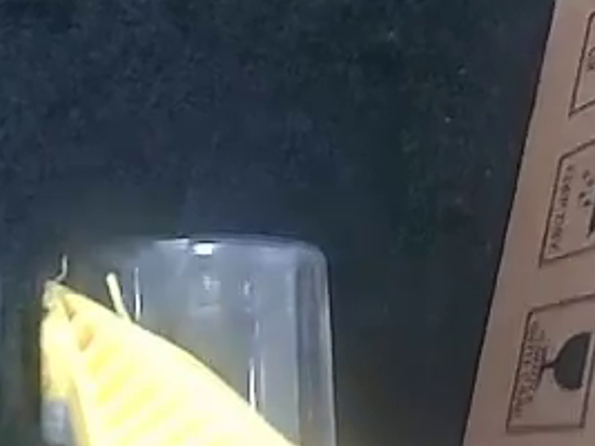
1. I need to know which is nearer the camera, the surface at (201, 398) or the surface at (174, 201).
surface at (201, 398)
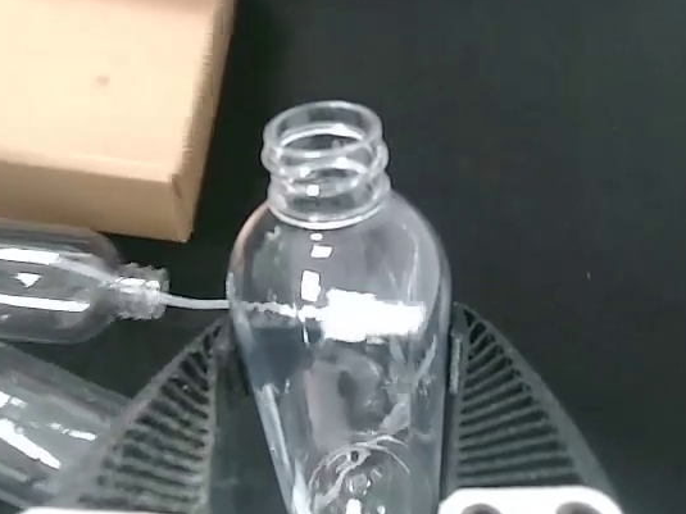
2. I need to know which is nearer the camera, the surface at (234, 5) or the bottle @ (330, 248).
bottle @ (330, 248)
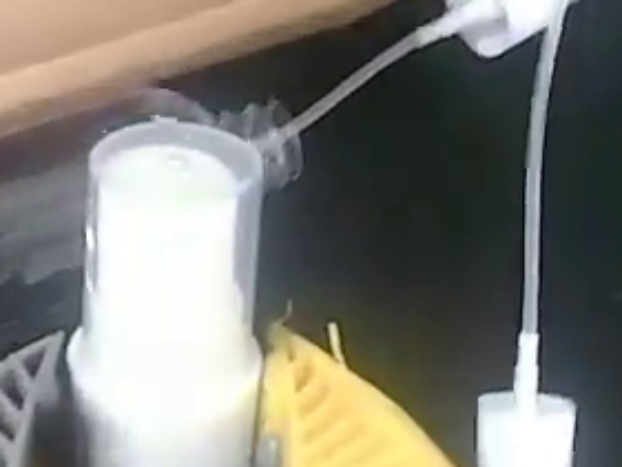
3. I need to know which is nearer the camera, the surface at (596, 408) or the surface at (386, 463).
surface at (386, 463)
